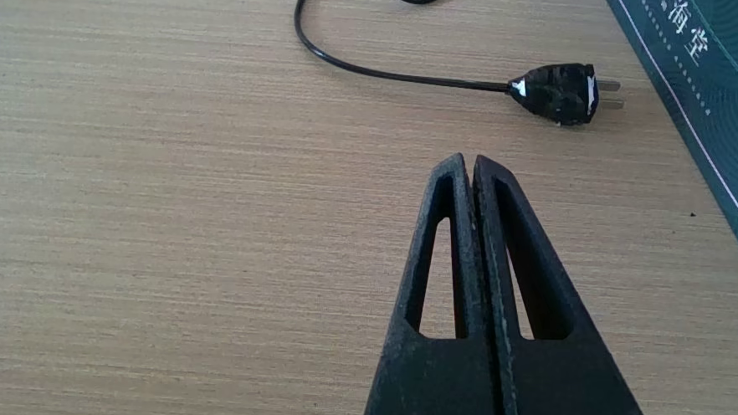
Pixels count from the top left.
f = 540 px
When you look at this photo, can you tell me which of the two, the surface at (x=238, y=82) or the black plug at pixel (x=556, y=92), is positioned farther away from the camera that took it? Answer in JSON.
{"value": "surface at (x=238, y=82)"}
